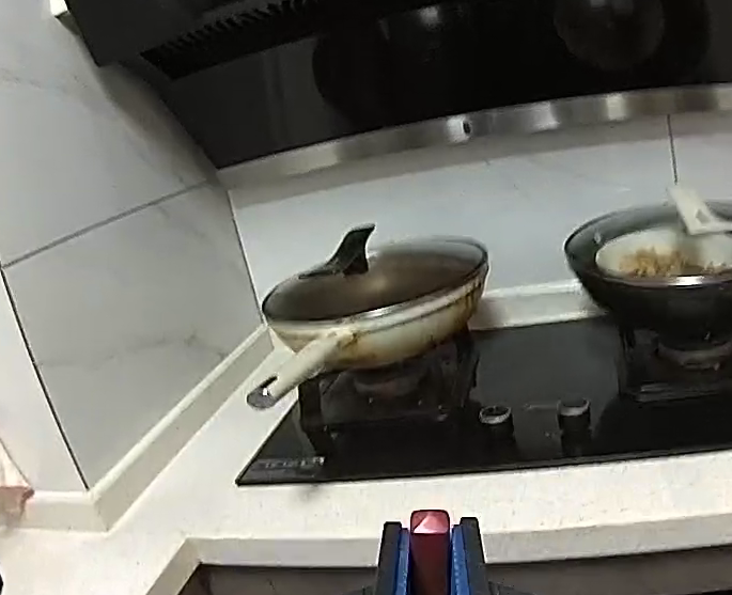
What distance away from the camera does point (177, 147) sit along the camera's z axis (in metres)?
1.082

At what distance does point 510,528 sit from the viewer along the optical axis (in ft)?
1.977

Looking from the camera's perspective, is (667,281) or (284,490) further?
(284,490)

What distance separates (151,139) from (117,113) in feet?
0.294

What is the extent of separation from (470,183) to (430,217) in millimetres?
93

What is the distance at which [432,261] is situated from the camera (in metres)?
0.900

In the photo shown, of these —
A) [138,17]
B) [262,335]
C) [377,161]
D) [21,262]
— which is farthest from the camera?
[262,335]

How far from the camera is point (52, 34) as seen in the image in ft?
2.620

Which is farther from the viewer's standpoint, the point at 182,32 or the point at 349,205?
the point at 349,205

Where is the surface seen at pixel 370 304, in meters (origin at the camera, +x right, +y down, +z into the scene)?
(0.005, 0.009, 0.850)

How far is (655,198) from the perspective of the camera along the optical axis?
1011mm

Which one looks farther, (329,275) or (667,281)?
(329,275)

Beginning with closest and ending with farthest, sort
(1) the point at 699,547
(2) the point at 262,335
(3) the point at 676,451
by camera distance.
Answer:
(1) the point at 699,547 → (3) the point at 676,451 → (2) the point at 262,335

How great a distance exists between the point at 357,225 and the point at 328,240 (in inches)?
2.48

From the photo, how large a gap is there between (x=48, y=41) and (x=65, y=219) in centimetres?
25.4

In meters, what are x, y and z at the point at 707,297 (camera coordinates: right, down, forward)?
(0.376, -0.008, 0.666)

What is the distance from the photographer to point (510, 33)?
878 mm

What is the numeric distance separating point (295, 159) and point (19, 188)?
1.606 ft

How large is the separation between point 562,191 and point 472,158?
15.8 cm

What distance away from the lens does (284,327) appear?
843 mm

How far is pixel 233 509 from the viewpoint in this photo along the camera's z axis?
0.759 metres

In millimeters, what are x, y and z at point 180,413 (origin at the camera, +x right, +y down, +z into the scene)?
(-284, 170, 967)

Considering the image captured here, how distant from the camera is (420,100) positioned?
98.7cm
